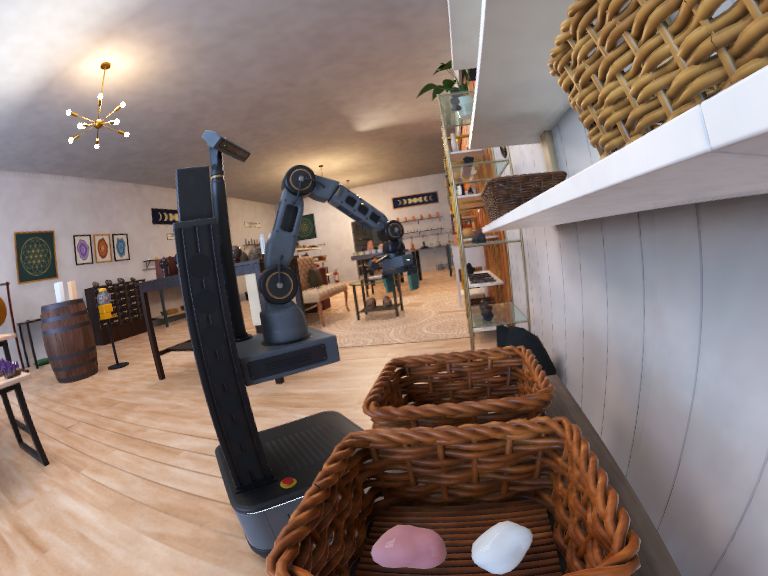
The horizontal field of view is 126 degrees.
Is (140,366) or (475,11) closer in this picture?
(475,11)

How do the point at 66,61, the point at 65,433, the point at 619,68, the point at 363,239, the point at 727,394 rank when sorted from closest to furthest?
1. the point at 619,68
2. the point at 727,394
3. the point at 65,433
4. the point at 66,61
5. the point at 363,239

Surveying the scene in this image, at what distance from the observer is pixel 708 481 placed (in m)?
0.31

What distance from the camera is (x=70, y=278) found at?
4.56 metres

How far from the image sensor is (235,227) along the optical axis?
10.22 meters

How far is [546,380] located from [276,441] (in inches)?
37.02

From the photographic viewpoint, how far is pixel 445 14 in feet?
9.34

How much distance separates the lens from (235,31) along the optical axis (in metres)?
2.60

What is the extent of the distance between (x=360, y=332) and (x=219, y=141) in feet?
9.99

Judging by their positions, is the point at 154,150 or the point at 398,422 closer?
the point at 398,422

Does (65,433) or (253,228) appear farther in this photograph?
(253,228)

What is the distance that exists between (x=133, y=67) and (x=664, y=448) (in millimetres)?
4717

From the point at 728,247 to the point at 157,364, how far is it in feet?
11.73

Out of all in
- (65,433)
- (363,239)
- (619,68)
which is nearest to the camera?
(619,68)

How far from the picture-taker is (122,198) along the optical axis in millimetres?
5889

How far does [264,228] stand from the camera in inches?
472.05

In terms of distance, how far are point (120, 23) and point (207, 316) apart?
3.28 m

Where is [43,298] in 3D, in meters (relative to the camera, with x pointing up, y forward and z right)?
(-0.181, 3.942, -5.865)

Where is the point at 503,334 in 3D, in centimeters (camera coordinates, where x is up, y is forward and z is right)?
(-25.7, 183.7, 66.1)

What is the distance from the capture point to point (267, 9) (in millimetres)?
2393

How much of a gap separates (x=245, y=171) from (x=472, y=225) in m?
5.82

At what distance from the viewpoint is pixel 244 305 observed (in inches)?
345.47

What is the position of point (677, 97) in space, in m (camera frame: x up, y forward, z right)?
(0.104, 0.121, 0.161)
